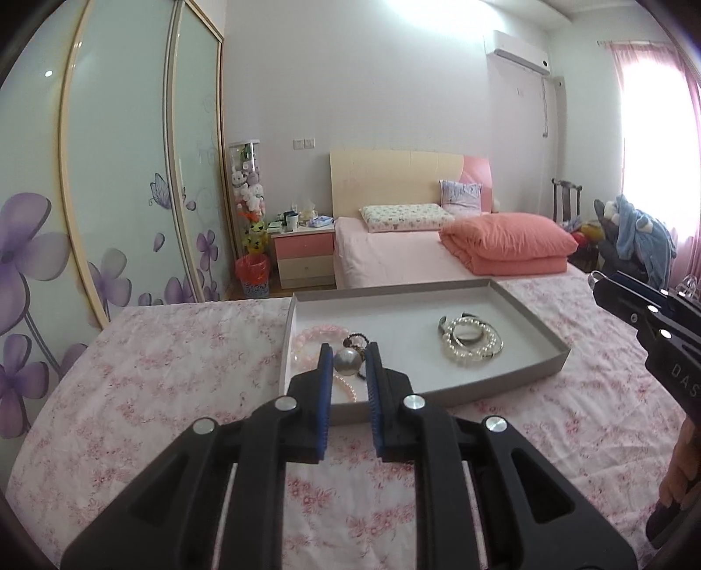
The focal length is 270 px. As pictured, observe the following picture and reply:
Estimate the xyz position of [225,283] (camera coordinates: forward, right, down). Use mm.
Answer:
(1946, -963, -21)

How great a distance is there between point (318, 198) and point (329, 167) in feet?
0.912

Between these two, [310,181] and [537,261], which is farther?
[310,181]

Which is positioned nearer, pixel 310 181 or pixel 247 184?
pixel 247 184

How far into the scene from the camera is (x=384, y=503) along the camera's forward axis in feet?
0.499

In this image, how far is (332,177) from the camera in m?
2.018

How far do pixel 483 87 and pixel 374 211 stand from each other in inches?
68.34

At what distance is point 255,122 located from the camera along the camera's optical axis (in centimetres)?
179.7

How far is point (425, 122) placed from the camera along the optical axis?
1953 mm

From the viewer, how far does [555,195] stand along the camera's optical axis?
6.219 feet

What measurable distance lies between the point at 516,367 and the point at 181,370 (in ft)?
1.353

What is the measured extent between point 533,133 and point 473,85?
88.1 cm

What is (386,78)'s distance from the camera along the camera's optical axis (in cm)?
175.0

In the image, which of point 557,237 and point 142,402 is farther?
point 557,237

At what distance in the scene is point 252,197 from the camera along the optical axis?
1.874 metres

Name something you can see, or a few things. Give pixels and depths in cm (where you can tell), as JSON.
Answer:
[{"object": "metal bangle", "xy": [471, 341]}, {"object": "pink floral sheet", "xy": [175, 360], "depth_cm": 29.6}, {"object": "grey tray", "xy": [539, 326], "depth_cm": 29.4}, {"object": "folded coral duvet", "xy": [508, 244], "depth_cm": 110.4}, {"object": "silver-grey pearl bead", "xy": [348, 361]}, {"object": "pink nightstand", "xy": [302, 254], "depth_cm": 197.3}]

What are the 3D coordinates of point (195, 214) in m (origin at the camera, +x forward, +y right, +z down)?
(1.447, -0.963, -0.450)

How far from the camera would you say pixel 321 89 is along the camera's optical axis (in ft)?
5.727
